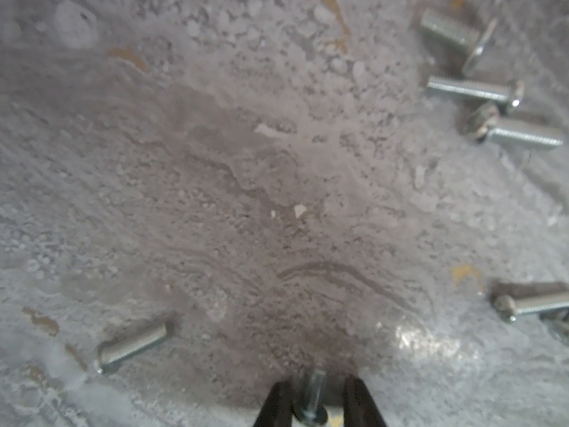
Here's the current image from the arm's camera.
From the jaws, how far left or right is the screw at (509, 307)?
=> Right: 5.4 centimeters.
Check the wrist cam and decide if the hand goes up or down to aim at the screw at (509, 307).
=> Up.
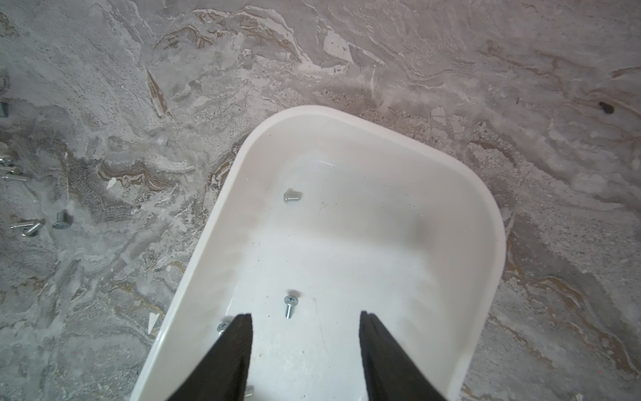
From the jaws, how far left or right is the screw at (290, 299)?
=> Left: 1.6 centimeters.
